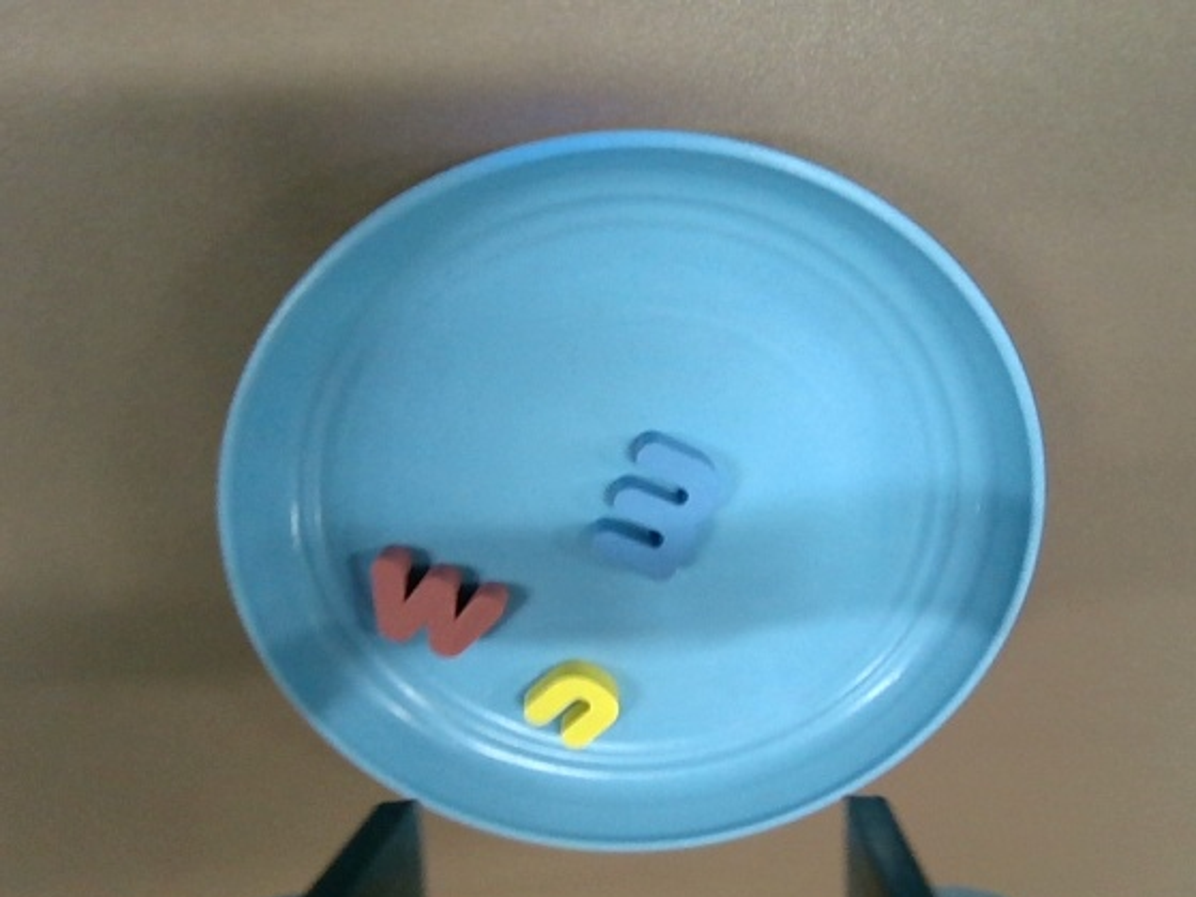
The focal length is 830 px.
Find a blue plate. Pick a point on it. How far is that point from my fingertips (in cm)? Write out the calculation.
Where the fingertips would meet: pixel (634, 818), depth ≈ 16.4 cm
Blue plate: pixel (572, 309), depth ≈ 18.8 cm
Ahead = object depth − fingertip depth = 18.8 − 16.4 = 2.4 cm
Right of the fingertips ≈ -1.6 cm
Down from the fingertips ≈ -10.7 cm
Distance = √(ahead² + right² + down²) = √(2.4² + (-1.6)² + (-10.7)²) = 11.1 cm
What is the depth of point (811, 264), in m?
0.184
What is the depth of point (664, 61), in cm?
17.2
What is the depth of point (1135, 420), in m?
0.221
